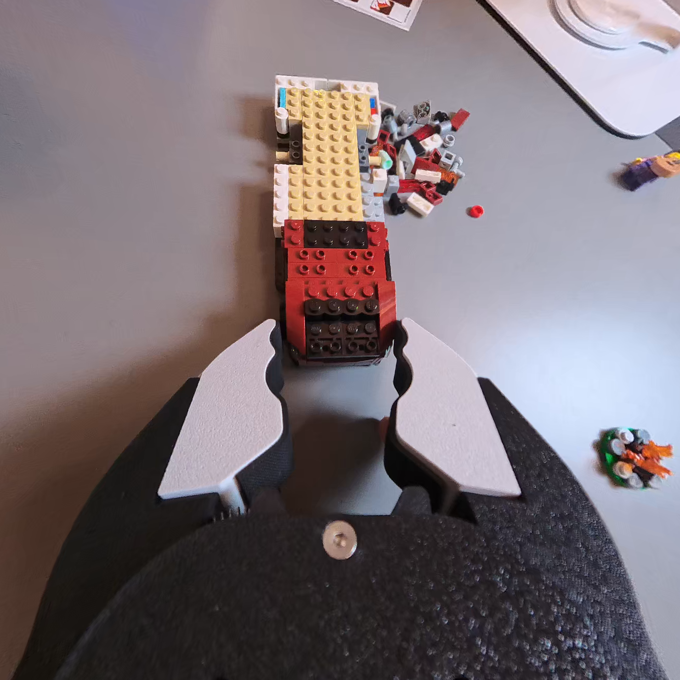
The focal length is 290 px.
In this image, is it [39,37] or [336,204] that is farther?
[39,37]

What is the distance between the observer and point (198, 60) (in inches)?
7.67

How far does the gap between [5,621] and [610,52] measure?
520 mm

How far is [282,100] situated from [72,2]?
175mm

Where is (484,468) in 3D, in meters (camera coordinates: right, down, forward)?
(0.033, 0.029, 0.065)

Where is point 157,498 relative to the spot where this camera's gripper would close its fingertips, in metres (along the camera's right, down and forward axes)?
(-0.038, 0.041, -0.085)

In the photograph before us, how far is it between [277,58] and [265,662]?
296mm

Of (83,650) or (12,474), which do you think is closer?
(83,650)

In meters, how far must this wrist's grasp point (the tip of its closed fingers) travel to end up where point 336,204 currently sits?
0.066

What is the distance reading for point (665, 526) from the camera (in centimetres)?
15.2

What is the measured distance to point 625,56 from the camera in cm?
24.1

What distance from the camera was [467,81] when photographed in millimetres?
219

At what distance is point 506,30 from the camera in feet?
0.783

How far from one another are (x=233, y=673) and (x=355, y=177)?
0.602 ft

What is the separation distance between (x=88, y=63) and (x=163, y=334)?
0.192 metres

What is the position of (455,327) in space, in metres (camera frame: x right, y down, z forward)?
(0.068, -0.007, 0.168)

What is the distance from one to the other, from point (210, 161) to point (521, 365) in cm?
22.5

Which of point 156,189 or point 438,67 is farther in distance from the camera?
point 438,67

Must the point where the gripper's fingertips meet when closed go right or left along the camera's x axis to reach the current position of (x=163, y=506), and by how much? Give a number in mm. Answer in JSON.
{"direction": "left", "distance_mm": 36}

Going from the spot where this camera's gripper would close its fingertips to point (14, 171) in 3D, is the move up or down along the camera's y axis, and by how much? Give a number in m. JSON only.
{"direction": "up", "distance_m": 0.087}

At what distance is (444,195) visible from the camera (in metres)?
0.190

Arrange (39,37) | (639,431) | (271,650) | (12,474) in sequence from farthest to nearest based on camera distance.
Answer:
(39,37) → (639,431) → (12,474) → (271,650)

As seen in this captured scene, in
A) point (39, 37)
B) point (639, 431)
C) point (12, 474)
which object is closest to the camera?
point (12, 474)

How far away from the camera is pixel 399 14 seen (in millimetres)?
229

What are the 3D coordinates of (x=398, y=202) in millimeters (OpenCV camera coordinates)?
(36, -85, 177)

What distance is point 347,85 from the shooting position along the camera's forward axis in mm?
172

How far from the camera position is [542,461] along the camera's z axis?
0.066 m
